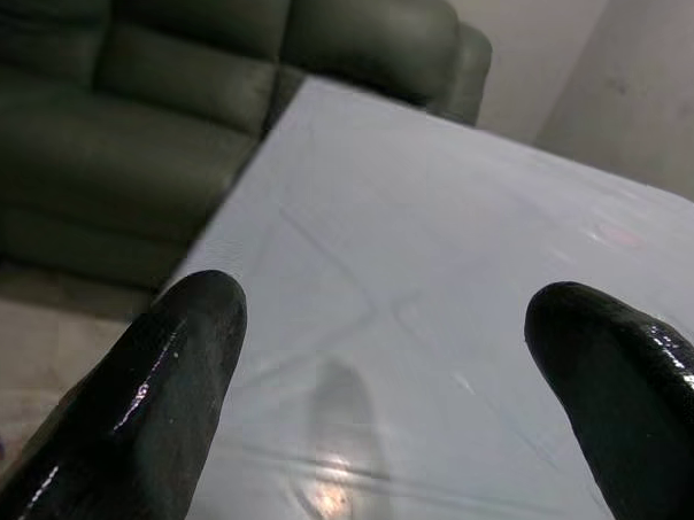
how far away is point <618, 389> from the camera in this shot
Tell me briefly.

The picture puts point <618, 389> at a depth of 7.2 centimetres.

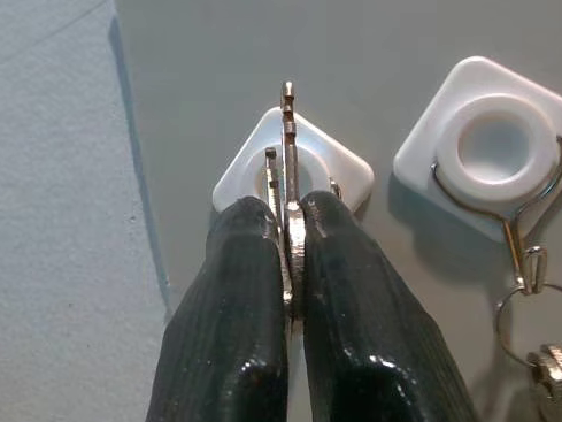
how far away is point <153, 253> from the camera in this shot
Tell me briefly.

The picture puts point <153, 253> at a depth of 16.0 centimetres.

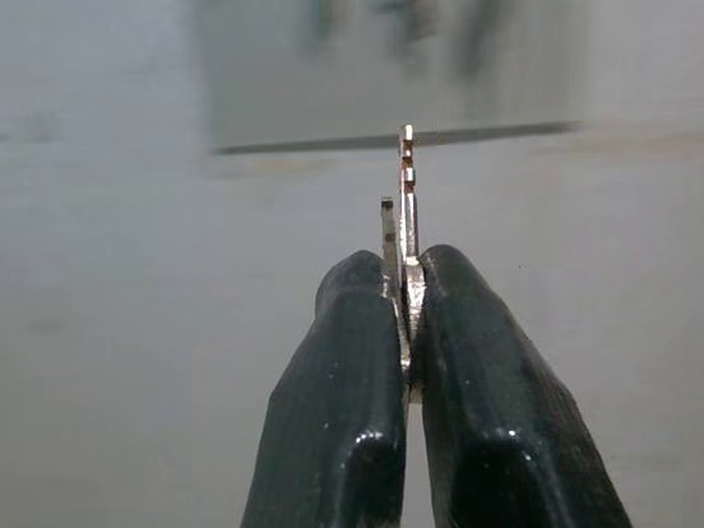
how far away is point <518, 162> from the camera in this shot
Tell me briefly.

The picture puts point <518, 162> at a depth of 40.8 centimetres.

